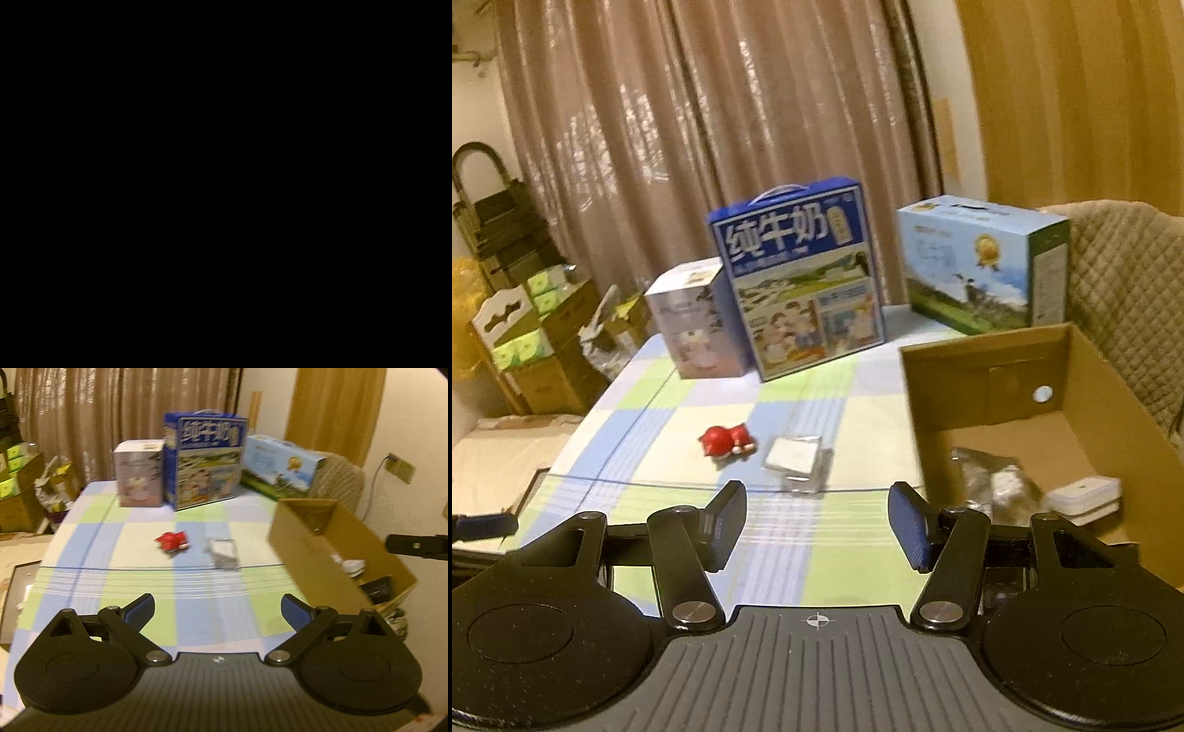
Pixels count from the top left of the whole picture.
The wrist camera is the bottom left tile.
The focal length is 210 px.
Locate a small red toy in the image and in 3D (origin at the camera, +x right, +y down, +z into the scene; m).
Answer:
[172, 541], at (-0.101, -0.011, 0.446)

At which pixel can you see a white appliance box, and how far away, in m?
(140, 473), 0.518 m

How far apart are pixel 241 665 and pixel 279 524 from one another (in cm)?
44.8

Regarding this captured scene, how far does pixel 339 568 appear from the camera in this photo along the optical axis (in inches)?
12.08

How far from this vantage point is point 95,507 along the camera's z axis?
56.7cm

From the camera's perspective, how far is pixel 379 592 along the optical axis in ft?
0.898

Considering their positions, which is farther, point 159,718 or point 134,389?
point 134,389

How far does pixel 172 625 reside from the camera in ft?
1.100

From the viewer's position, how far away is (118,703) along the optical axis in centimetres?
3.7

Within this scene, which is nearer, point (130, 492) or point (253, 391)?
point (130, 492)

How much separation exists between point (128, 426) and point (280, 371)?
106.4 centimetres

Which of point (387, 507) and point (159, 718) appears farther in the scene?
point (387, 507)

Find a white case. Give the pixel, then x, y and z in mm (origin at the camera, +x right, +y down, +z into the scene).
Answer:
(354, 565), at (325, 45, 429)

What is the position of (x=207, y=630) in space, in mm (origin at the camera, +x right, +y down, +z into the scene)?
(-20, 144, 338)

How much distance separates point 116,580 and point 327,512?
565mm

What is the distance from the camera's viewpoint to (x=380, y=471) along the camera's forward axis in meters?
0.735

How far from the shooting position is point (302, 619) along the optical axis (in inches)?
4.15

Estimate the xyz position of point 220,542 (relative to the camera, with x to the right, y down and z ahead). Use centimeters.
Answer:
(0.3, -0.8, 46.7)

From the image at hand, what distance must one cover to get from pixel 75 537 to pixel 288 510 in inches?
20.92

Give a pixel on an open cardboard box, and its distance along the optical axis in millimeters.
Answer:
(305,547), 392 millimeters

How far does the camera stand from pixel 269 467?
67.6 cm
